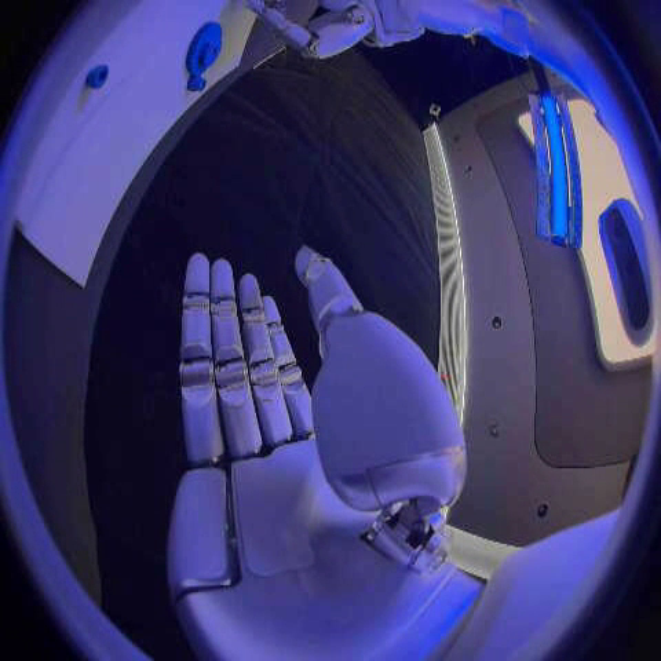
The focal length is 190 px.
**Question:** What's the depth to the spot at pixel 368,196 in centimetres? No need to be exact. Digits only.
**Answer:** 107

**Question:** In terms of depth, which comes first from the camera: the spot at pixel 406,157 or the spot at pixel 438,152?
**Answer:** spot at pixel 406,157

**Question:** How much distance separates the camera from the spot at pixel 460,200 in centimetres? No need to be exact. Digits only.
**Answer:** 160

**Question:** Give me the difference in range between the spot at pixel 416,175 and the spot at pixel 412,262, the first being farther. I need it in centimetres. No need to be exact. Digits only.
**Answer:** 25

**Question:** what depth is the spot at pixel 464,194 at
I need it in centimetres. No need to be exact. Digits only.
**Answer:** 154

